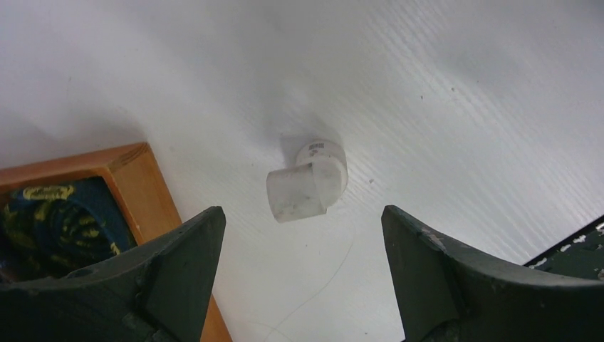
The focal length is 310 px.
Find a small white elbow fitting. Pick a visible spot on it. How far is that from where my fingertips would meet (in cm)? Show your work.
Where the fingertips would meet: pixel (302, 210), depth ≈ 14.9 cm
Small white elbow fitting: pixel (305, 187), depth ≈ 18.0 cm
Ahead = object depth - fingertip depth = 18.0 - 14.9 = 3.1 cm
Right of the fingertips ≈ 0.1 cm
Down from the fingertips ≈ -1.0 cm
Straight-line distance = sqrt(ahead^2 + right^2 + down^2) = sqrt(3.1^2 + 0.1^2 + (-1.0)^2) = 3.3 cm
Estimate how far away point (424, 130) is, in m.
0.22
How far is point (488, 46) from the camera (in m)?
0.19
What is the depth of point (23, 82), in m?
0.22
